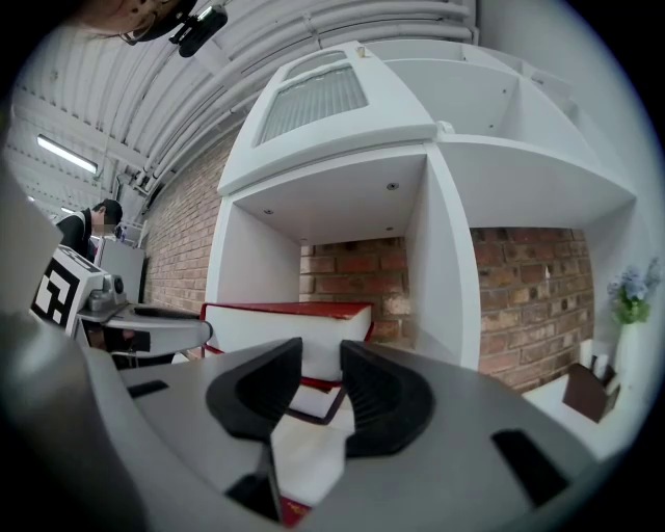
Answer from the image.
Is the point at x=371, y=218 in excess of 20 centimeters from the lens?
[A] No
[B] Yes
B

